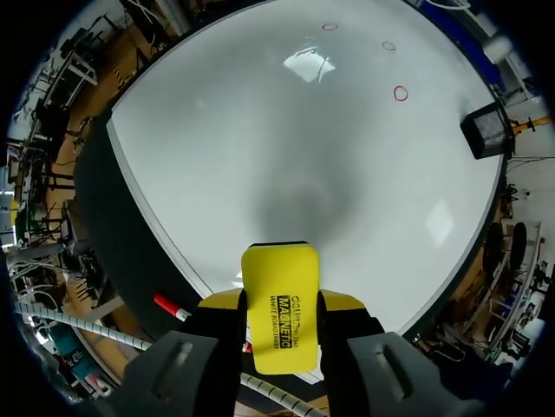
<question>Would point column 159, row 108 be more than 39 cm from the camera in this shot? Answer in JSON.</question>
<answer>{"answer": false}</answer>
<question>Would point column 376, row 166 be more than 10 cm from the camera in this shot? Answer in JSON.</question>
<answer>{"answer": true}</answer>
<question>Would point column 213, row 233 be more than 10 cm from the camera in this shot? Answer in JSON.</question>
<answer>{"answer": true}</answer>
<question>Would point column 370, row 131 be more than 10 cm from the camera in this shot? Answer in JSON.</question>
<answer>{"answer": true}</answer>
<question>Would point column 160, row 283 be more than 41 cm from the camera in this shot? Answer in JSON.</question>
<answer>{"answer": false}</answer>
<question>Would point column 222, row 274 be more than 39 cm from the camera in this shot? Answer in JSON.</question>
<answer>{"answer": false}</answer>
